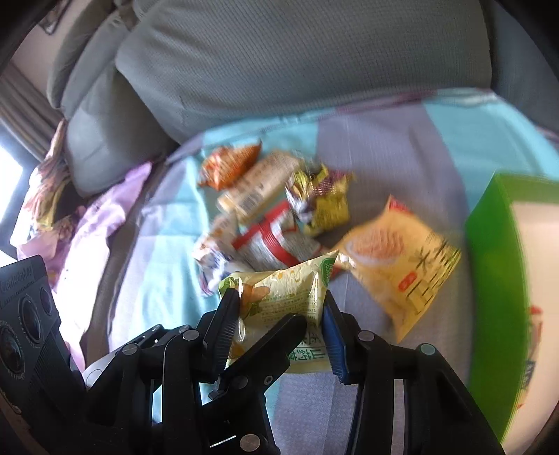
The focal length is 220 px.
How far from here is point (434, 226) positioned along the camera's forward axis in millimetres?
146

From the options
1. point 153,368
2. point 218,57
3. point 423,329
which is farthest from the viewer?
point 218,57

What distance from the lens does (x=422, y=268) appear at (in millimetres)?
117

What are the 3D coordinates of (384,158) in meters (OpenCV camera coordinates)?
(0.114, -0.086, 0.197)

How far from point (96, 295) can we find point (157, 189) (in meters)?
0.261

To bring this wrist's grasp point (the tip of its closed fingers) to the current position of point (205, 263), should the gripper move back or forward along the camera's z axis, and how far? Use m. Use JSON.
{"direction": "forward", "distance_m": 0.054}

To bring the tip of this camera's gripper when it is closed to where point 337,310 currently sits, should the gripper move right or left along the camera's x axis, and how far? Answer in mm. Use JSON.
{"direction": "right", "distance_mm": 27}

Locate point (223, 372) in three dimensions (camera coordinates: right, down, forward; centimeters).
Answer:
(-2.1, 5.3, 7.2)

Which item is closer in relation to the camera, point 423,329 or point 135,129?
point 423,329

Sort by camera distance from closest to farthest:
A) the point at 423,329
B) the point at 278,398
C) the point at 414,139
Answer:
the point at 423,329 → the point at 278,398 → the point at 414,139

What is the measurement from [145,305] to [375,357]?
296 mm

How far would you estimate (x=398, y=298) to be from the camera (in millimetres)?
113

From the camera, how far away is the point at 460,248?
128 mm

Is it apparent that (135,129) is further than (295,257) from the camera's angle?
Yes

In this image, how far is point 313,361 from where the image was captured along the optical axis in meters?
0.100

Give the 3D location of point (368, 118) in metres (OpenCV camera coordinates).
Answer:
(0.120, -0.161, 0.235)

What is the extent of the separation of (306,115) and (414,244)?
25.1 cm

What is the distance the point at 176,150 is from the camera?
0.419 m

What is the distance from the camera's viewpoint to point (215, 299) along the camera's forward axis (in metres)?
0.208

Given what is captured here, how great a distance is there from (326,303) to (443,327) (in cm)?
10.4

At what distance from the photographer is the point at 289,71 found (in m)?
0.226

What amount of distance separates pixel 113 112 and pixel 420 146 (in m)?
0.582

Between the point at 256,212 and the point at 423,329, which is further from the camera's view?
the point at 256,212

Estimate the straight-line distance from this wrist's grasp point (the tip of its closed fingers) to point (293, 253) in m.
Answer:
0.046

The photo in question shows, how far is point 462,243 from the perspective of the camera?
5.08 inches

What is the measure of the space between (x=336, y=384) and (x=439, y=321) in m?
0.090

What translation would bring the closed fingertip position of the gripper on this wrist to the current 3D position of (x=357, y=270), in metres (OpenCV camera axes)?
(0.051, -0.016, 0.005)
